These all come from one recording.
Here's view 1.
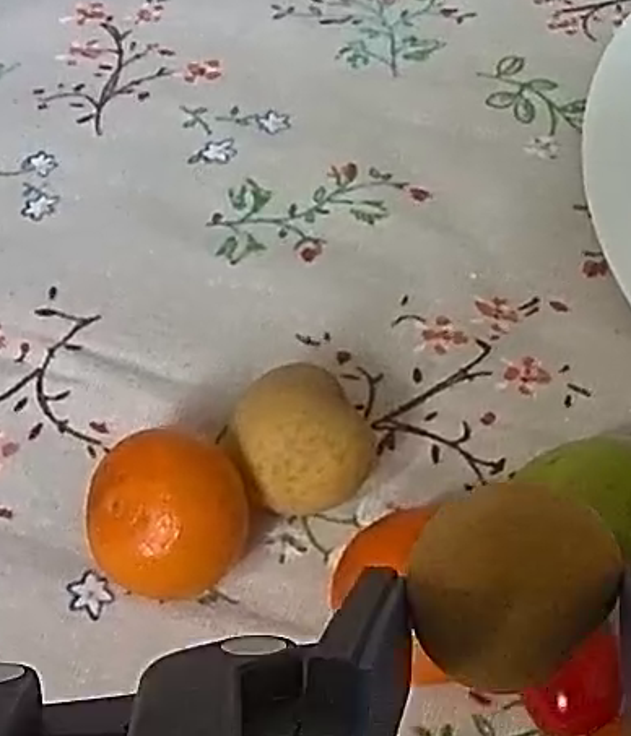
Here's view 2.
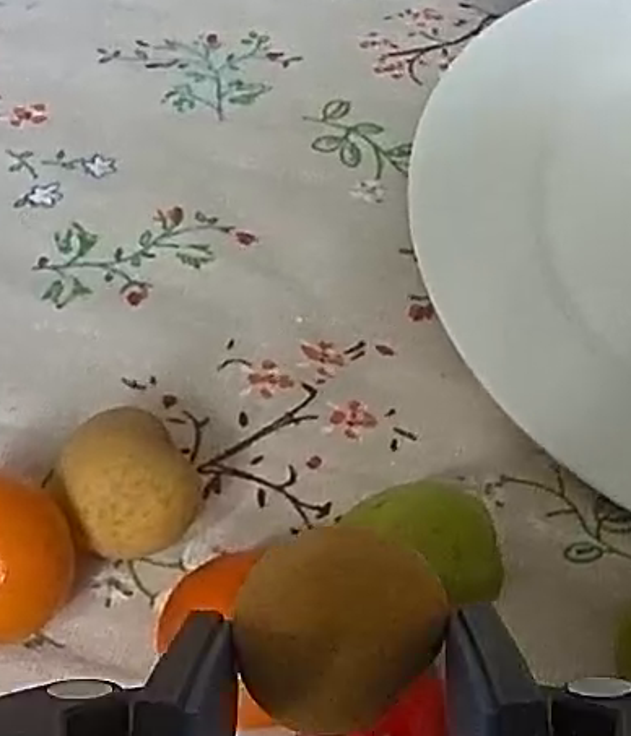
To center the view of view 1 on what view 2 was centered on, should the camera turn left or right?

Right.

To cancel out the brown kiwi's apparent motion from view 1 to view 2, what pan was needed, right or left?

Left.

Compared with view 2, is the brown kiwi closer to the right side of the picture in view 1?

Yes.

